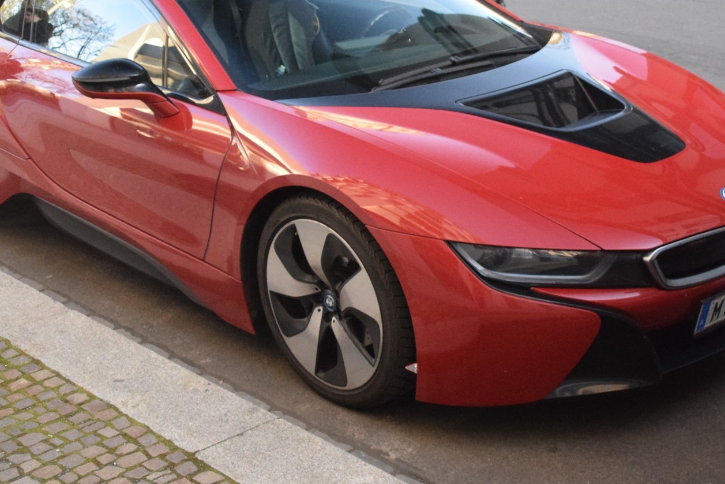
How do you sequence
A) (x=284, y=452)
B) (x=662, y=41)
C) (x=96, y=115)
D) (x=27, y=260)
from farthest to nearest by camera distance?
1. (x=662, y=41)
2. (x=27, y=260)
3. (x=96, y=115)
4. (x=284, y=452)

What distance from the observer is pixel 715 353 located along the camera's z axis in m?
3.74

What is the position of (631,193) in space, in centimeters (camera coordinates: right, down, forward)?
(84, -15, 370)

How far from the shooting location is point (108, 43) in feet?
16.2

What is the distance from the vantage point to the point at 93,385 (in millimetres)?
4333

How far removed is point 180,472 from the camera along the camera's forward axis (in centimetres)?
373

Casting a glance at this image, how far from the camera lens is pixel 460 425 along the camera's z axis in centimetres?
397

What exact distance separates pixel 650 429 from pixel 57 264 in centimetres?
301

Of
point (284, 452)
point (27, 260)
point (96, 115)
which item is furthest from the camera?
point (27, 260)

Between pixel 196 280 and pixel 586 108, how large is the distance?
1552 millimetres

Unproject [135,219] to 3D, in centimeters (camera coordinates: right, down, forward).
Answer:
(-87, -9, 472)

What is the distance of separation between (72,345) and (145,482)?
44.0 inches

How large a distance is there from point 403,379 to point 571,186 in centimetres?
80

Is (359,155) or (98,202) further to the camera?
(98,202)

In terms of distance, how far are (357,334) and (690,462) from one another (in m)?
1.11

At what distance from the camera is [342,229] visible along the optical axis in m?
3.80

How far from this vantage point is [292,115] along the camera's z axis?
13.5ft

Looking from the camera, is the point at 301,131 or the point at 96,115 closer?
the point at 301,131

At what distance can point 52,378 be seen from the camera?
14.5 feet

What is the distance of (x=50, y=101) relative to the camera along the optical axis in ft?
16.8

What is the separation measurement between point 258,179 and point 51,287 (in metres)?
1.74

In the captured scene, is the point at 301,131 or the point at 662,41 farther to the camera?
the point at 662,41

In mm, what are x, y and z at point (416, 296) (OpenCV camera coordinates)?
(164, 162, 3628)
